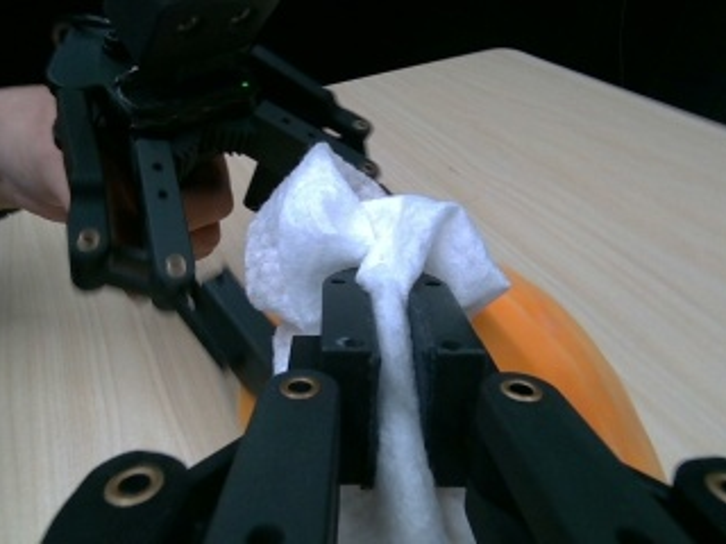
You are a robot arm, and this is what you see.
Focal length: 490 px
A string stretched from point 420,119 to the white wipe located at 361,243 would measure 42.6 centimetres.
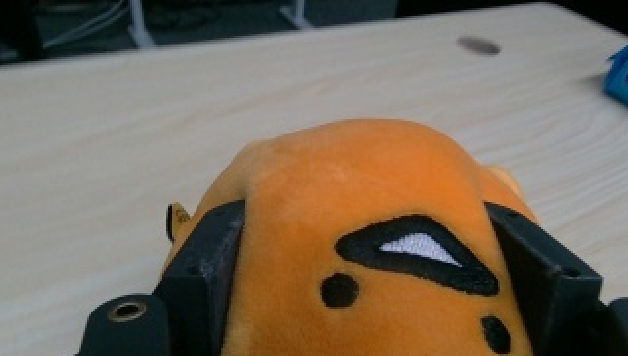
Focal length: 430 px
A string stretched from point 488,121 to the plush toy located at 378,299 would measure 32.9 centimetres.
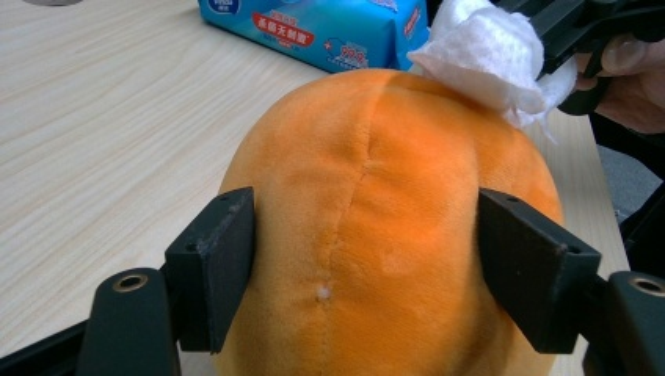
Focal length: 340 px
A string stretched from the orange plush toy located at 377,227 to point 497,163 would measure 4.2 centimetres.
